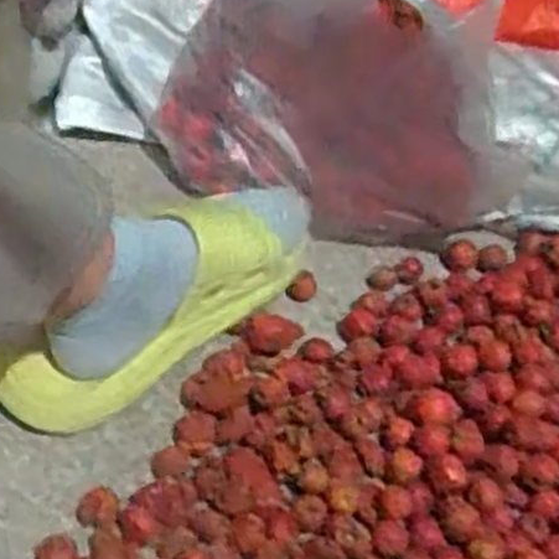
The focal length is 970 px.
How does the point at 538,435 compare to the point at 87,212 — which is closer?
the point at 87,212

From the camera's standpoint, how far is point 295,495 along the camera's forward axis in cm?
60.7

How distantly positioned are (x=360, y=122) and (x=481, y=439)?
240 mm

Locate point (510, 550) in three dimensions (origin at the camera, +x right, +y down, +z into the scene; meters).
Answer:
(0.140, 0.165, 0.596)

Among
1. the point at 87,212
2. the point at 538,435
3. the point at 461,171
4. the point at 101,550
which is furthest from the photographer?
the point at 461,171

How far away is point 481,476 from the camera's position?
0.62 metres

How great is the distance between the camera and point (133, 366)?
0.62 metres

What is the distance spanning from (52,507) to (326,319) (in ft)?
0.78

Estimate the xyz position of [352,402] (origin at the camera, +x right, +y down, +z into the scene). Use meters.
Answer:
(0.049, 0.082, 0.655)

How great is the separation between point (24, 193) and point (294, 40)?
0.30 metres

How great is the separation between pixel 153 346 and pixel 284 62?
229 mm

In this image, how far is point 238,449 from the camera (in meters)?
0.62

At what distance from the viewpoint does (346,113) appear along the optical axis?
70.9 cm

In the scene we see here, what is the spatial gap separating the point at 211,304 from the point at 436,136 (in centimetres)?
20.1

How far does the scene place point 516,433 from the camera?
2.107 ft

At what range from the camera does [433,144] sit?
2.307 feet

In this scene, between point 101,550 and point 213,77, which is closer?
point 101,550

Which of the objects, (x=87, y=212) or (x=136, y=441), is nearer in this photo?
(x=87, y=212)

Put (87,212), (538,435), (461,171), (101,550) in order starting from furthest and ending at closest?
(461,171) → (538,435) → (101,550) → (87,212)

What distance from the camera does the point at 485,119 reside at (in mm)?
685

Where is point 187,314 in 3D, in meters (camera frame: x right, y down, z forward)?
(-0.061, 0.023, 0.644)

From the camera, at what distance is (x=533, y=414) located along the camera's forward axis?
2.143 feet

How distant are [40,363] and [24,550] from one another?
119 mm
